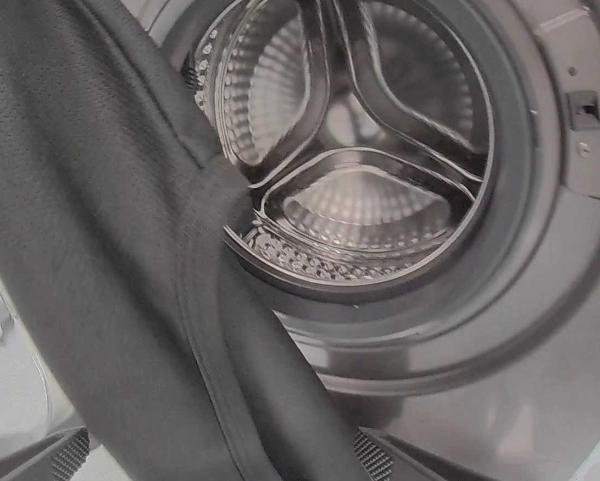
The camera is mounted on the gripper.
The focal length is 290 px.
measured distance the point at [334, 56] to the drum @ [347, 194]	21.9 cm
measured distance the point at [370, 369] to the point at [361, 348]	3.2 cm
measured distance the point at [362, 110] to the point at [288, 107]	11.9 cm
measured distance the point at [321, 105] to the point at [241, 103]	14.8 cm
